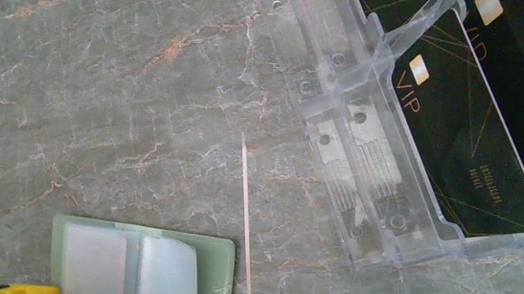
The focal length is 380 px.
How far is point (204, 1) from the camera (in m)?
0.274
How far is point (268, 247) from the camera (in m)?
0.251
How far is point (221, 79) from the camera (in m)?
0.267
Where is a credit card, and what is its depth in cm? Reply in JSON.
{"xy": [476, 174], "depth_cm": 14.9}
